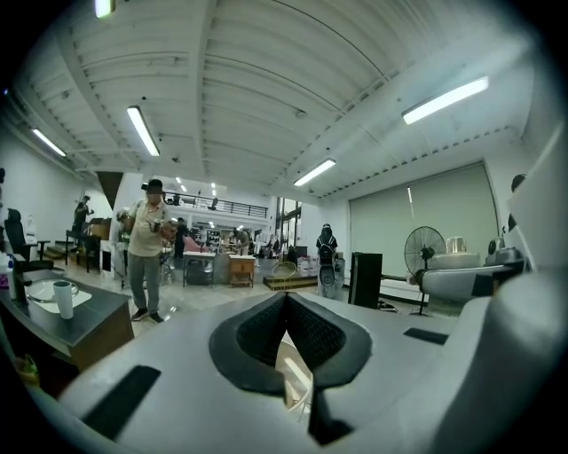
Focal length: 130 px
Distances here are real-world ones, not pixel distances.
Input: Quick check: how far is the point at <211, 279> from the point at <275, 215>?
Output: The actual distance between the point at <211, 279> and the point at <275, 215> is close to 13.0 ft.
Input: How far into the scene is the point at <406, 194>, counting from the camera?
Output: From the lens, the point at <406, 194> is about 8.0 ft away.
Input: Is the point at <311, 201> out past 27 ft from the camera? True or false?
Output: False
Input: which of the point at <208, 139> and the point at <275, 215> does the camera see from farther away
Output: Of the point at <208, 139> and the point at <275, 215>, the one sitting further away is the point at <275, 215>.
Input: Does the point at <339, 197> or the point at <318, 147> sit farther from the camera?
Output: In terms of distance to the camera, between the point at <339, 197> and the point at <318, 147> the larger belongs to the point at <339, 197>.
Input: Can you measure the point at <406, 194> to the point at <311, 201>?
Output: Going straight from the point at <406, 194> to the point at <311, 201> covers 9.4 ft.
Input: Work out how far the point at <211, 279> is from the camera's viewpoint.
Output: Relative to the camera, the point at <211, 279> sits at a depth of 9.5 ft.
